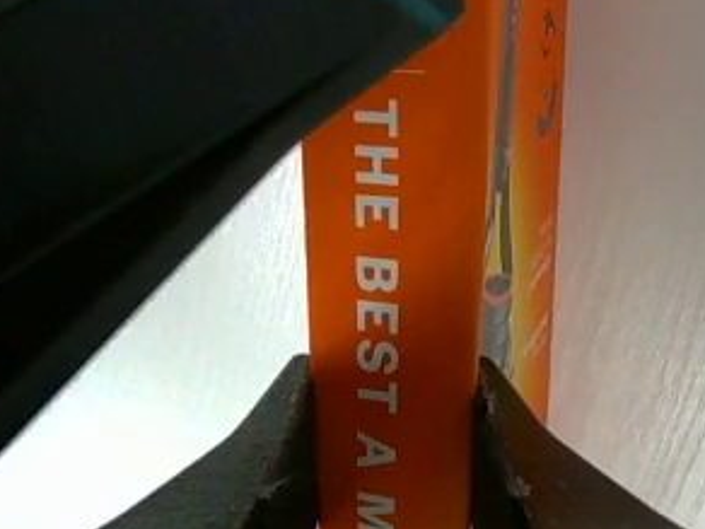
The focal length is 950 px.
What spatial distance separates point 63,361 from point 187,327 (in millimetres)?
197

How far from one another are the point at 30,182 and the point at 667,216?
0.531 feet

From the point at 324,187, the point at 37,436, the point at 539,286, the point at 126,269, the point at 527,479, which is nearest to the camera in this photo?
the point at 126,269

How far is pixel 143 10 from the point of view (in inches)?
2.93

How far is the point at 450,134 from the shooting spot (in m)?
0.113

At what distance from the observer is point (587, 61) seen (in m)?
0.199

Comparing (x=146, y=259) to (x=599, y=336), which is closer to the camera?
(x=146, y=259)

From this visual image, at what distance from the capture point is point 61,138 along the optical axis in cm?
7.1

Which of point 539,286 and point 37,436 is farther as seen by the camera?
point 37,436

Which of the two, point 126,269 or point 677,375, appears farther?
point 677,375

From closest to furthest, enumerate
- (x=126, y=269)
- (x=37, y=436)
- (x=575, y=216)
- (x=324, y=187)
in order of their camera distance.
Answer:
(x=126, y=269)
(x=324, y=187)
(x=575, y=216)
(x=37, y=436)

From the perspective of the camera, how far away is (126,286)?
0.070 metres

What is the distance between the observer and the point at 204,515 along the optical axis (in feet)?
0.285

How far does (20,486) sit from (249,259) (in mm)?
122

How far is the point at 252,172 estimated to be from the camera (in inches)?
3.22

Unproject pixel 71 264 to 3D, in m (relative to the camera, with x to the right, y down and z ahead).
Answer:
(-0.021, 0.000, 0.071)

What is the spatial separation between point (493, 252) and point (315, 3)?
0.053 m

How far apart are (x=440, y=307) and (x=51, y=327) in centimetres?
6.3

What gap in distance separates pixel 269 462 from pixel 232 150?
3.7 cm

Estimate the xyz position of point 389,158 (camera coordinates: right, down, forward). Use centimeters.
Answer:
(0.5, -1.3, 11.6)

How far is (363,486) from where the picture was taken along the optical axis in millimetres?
131

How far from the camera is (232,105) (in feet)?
0.267

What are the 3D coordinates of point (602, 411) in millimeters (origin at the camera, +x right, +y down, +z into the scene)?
(60, 35, 223)
